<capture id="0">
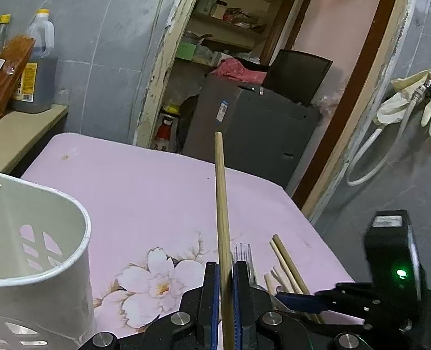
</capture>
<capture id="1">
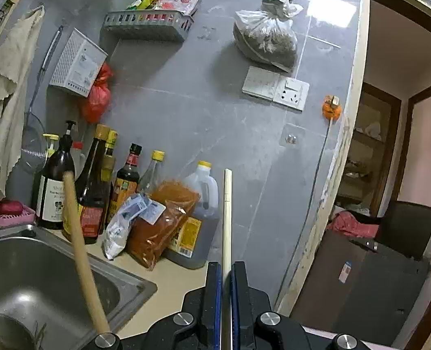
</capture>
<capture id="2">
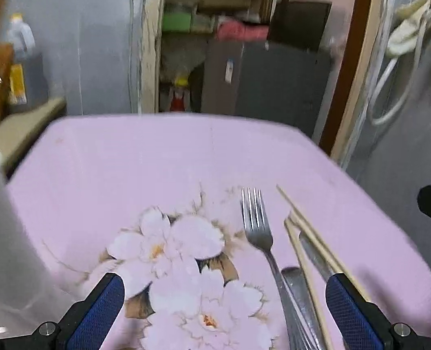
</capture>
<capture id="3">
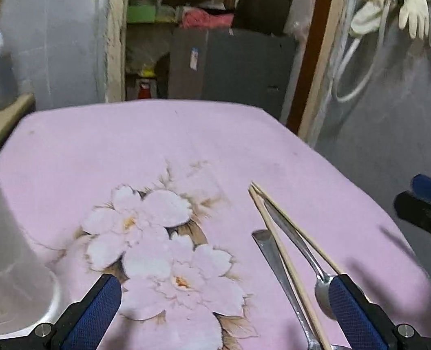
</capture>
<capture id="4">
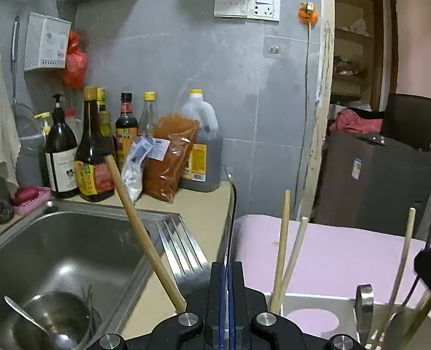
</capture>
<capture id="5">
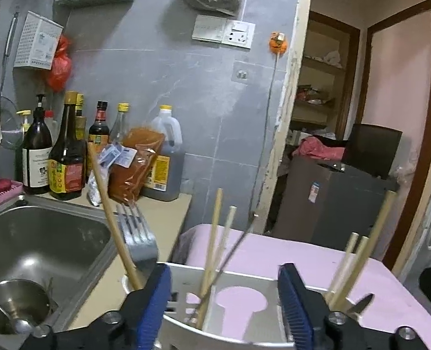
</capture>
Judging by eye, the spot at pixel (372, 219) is 118.3 cm from the camera.
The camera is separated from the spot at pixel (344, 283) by 17.7 cm.
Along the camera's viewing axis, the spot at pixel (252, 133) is 72.8 cm out.
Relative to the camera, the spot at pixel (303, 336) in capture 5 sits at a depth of 6.8 cm.
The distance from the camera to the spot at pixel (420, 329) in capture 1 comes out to 62.9 cm.
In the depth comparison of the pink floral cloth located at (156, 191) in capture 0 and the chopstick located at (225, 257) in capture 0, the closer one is the chopstick.
